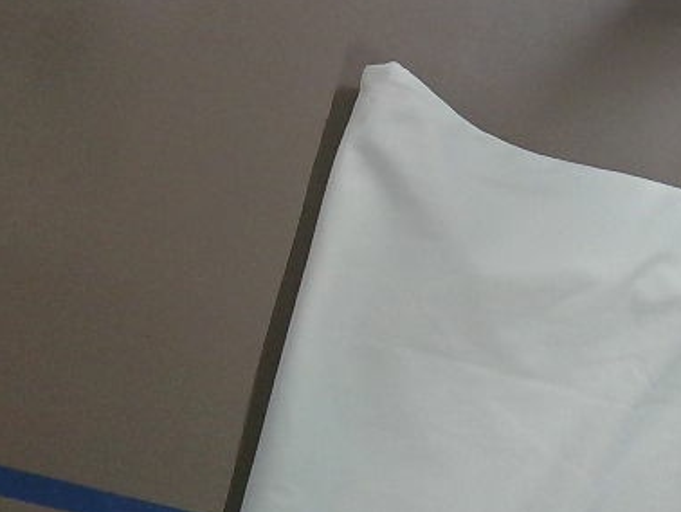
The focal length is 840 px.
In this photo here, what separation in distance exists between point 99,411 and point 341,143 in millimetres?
157

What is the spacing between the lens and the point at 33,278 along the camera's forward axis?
34.8 cm

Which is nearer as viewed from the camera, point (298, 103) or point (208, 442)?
point (208, 442)

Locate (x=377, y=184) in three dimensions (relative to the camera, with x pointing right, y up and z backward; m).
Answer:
(0.018, 0.034, -0.401)

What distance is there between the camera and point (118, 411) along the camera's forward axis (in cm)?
34.8

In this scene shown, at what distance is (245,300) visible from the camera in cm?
37.3

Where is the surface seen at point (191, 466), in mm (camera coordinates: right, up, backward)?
(-59, -84, -353)

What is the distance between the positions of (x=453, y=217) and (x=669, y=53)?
184mm

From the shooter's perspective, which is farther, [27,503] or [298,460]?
[298,460]

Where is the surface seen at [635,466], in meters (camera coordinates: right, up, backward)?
(0.147, -0.105, -0.415)

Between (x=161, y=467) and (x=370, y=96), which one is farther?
(x=370, y=96)

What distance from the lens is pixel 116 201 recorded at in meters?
0.363

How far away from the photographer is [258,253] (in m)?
0.378

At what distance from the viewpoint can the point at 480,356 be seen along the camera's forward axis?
40.0cm

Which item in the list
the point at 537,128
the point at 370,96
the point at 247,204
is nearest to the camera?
the point at 247,204

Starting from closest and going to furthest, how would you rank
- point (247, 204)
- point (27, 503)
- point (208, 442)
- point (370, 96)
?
point (27, 503) → point (208, 442) → point (247, 204) → point (370, 96)

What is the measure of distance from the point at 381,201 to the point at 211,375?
112mm

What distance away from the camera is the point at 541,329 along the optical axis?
0.414m

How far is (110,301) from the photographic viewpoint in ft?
1.165

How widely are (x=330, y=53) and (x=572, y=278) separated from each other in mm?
168

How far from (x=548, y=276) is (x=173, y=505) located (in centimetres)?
20.5

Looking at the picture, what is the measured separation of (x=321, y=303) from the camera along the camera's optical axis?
1.246 feet

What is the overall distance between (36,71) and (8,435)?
14.7cm
